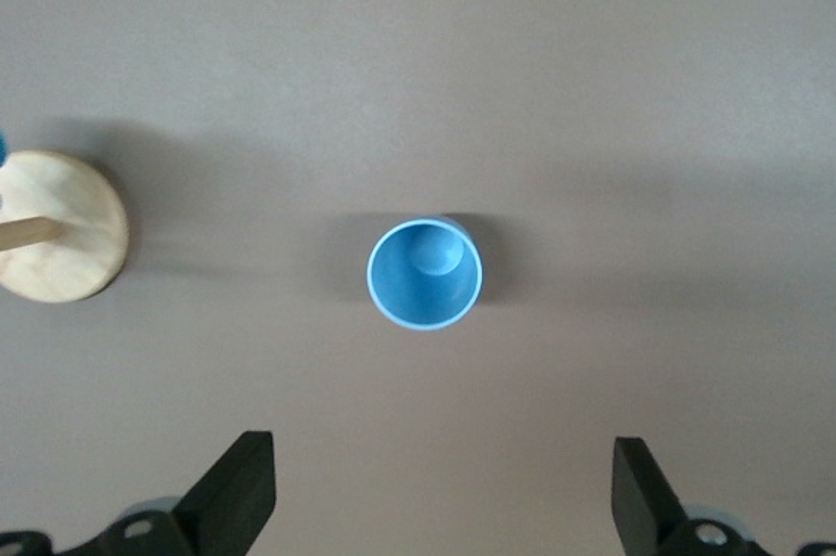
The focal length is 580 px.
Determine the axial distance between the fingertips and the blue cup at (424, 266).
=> ~34 cm.
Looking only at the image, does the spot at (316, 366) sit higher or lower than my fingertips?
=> Higher.
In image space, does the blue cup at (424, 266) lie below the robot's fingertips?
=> No.
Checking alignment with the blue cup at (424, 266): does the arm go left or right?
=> Left.
